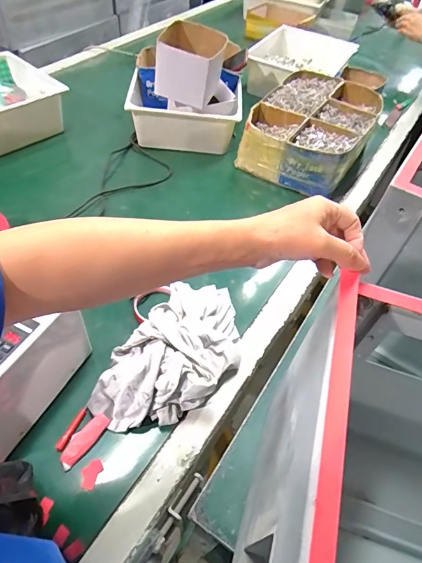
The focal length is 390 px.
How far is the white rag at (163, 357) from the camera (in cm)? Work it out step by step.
Endpoints: (229, 295), (110, 430)
True size ~ 28.3 cm
Size in pixels = sqrt((229 - 110)**2 + (430 - 295)**2) = 180 px
Depth = focal length * true size / size in pixels = 390 * 28.3 / 180 = 61.3 cm
